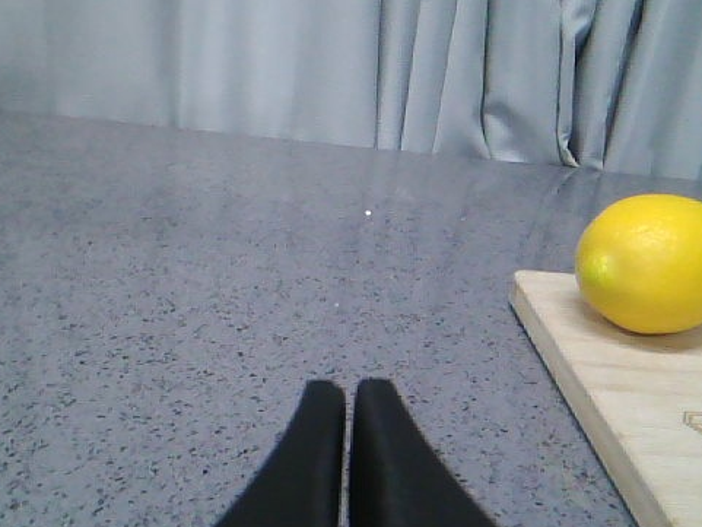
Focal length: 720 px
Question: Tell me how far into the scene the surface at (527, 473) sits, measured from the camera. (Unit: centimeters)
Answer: 26.9 cm

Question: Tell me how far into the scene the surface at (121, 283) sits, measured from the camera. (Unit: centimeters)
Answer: 37.5 cm

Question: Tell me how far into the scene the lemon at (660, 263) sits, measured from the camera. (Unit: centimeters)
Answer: 30.9 cm

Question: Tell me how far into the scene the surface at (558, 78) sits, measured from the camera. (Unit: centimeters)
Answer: 66.9 cm

